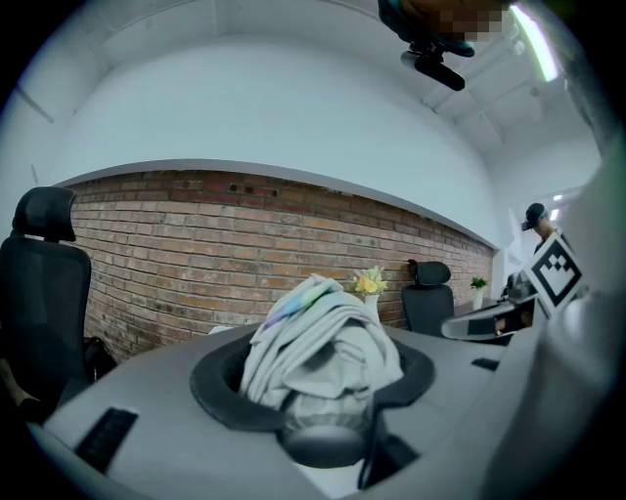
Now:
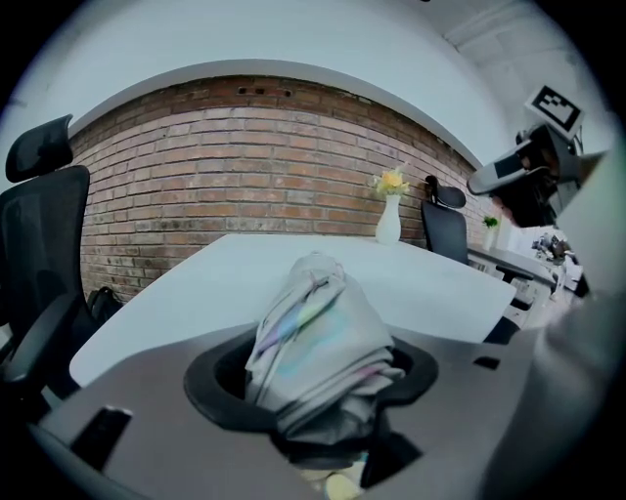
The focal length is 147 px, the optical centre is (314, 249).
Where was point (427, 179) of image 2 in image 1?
[409, 260]
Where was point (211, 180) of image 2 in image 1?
[202, 275]
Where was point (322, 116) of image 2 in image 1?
[305, 216]
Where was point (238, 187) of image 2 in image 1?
[226, 284]
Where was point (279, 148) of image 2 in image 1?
[265, 250]
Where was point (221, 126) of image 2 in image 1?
[213, 224]
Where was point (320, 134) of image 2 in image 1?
[303, 234]
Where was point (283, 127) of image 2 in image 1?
[269, 229]
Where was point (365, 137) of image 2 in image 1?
[346, 232]
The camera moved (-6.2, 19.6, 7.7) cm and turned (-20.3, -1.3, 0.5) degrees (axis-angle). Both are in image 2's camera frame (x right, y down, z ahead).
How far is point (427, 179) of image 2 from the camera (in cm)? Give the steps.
Same point in image 1: (409, 260)
Lens distortion: too large to triangulate
Estimated depth ≈ 67.4 cm
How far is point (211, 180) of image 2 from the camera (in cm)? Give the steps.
Same point in image 1: (202, 275)
Lens distortion: too large to triangulate
Estimated depth ≈ 49.2 cm
